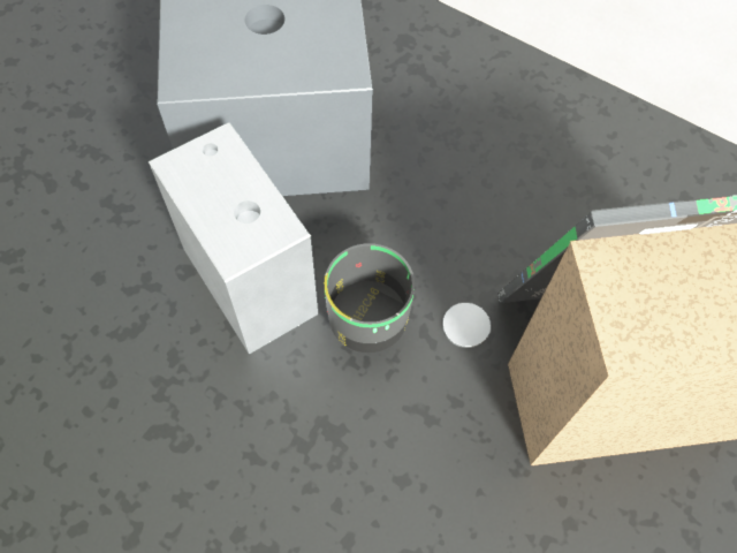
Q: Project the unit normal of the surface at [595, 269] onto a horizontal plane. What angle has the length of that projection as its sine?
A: About 0°
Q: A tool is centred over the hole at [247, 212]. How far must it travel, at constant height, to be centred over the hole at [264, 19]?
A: About 98 millimeters
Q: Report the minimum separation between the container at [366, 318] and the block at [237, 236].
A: About 4 millimeters
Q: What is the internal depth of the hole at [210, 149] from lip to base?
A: About 5 millimeters
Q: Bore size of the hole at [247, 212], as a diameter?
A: About 10 millimeters
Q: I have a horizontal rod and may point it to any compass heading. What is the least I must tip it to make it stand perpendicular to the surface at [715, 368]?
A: About 1°
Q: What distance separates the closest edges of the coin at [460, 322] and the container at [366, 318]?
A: About 16 millimeters
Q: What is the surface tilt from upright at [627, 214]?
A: About 75°
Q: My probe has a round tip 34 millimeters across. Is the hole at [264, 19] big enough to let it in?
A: No
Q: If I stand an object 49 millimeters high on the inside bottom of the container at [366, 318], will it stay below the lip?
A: No
